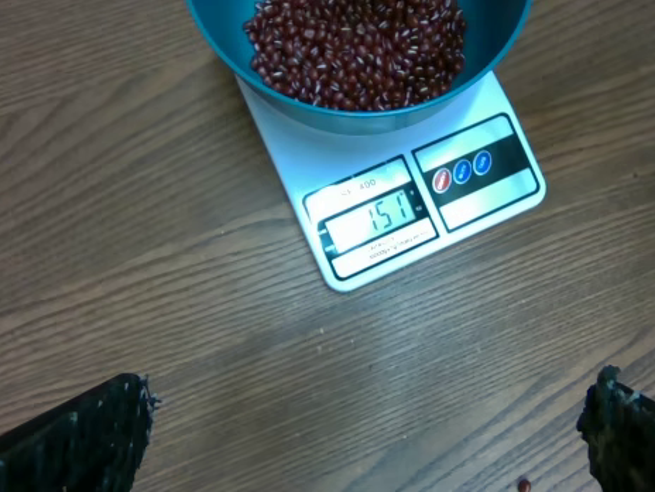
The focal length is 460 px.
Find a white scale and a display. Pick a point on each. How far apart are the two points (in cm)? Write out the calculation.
White scale: pixel (395, 192), depth ≈ 28.1 cm
Display: pixel (380, 217), depth ≈ 27.9 cm
Gap in the image plane ≈ 1.8 cm
Depth gap = 28.1 − 27.9 = 0.2 cm
Straight-line distance = √(gap in the image plane² + depth gap²) = √(1.8² + 0.2²) = 1.8 cm
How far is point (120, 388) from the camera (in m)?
0.09
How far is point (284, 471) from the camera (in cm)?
26.6
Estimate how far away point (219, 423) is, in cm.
26.8
